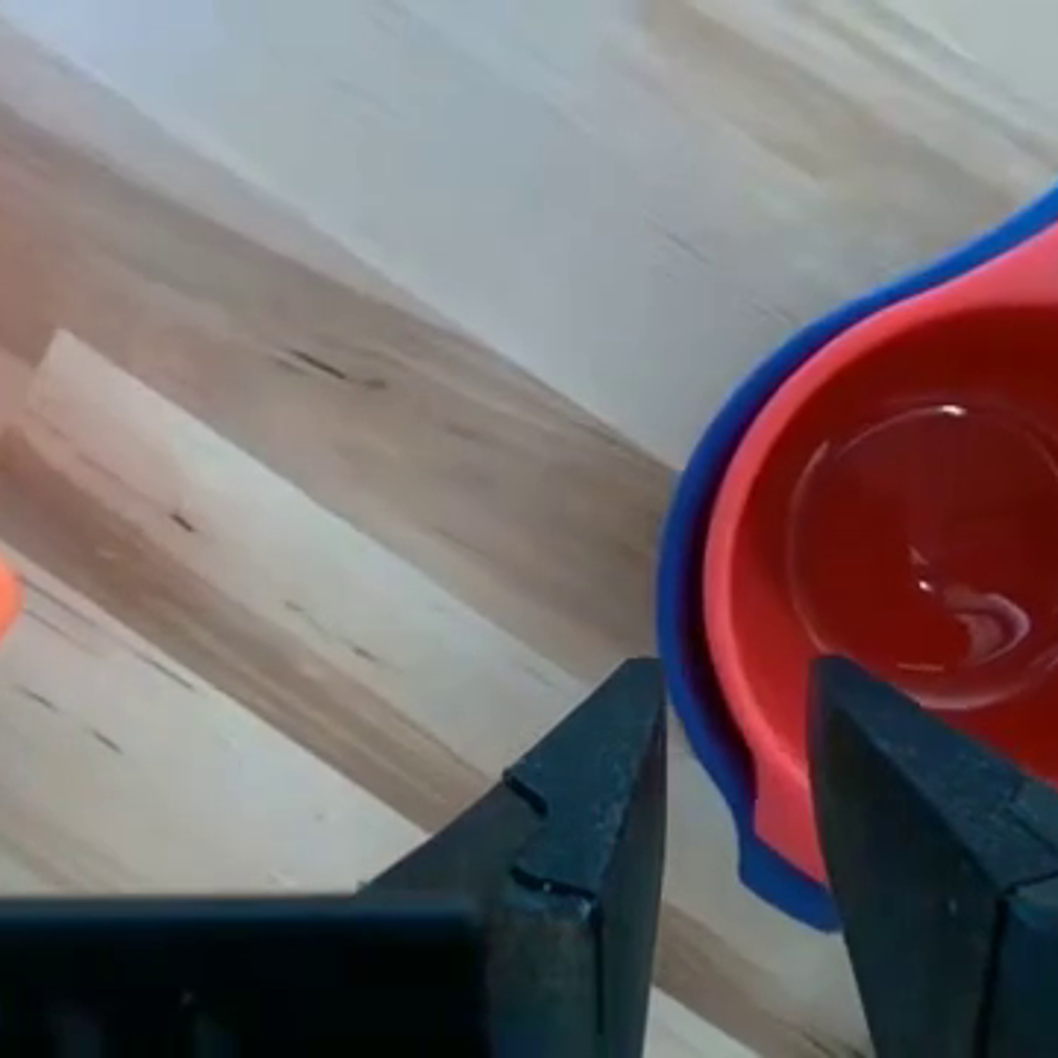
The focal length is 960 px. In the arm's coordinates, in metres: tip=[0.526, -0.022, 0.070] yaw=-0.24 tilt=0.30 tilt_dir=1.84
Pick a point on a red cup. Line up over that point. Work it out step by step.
Red cup: pixel (1024, 559)
Where the gripper would land: (750, 677)
Error right in the picture ~ 0.043 m
Error up in the picture ~ 0.009 m
Picture right, in the arm's axes = (cos(yaw), sin(yaw)) = (cos(-0.24), sin(-0.24)) = (0.971, -0.238)
Picture up, in the arm's axes = (-sin(yaw), cos(yaw)) = (0.238, 0.971)
Move = error right * picture right + error up * picture up = 0.043 * (0.971, -0.238) + 0.009 * (0.238, 0.971) = (0.044, -0.001) m
New position = tip + move = (0.526, -0.022) + (0.044, -0.001) = (0.570, -0.023) m
Distance to move = sqrt(0.044**2 + (-0.001)**2) = 0.044 m
Lined up before moving (within 0.02 m)? 0.044 >= 0.02, so no
